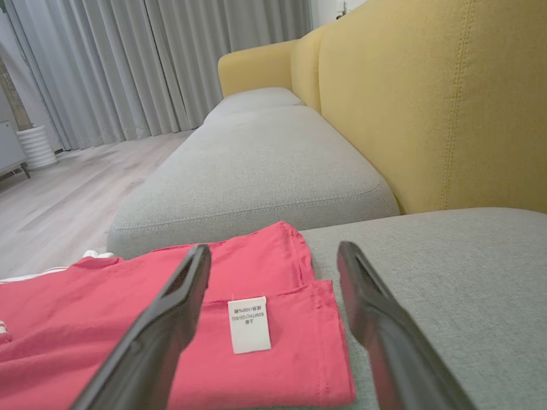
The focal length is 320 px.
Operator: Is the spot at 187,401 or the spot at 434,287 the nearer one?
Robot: the spot at 187,401
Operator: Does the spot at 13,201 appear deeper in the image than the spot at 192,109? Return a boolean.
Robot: false
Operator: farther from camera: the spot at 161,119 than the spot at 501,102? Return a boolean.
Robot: true
